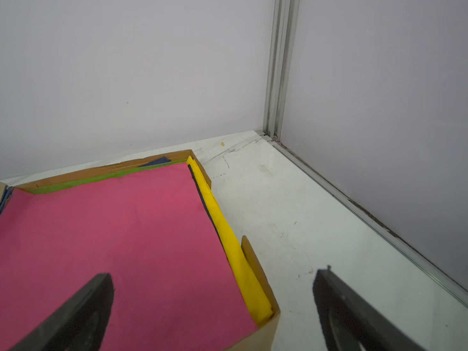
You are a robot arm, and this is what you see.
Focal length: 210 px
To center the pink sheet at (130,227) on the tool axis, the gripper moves 7.4 centimeters to the left and 4.9 centimeters down.
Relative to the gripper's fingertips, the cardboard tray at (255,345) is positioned 2.8 centimeters to the right, 7.0 centimeters down and 1.1 centimeters forward.
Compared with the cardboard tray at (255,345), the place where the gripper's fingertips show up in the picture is higher.
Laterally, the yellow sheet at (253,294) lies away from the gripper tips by 2.9 centimeters to the right.
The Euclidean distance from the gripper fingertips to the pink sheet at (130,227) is 12.4 centimeters.
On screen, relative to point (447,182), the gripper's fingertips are lower.
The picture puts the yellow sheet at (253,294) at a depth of 14.9 centimeters.
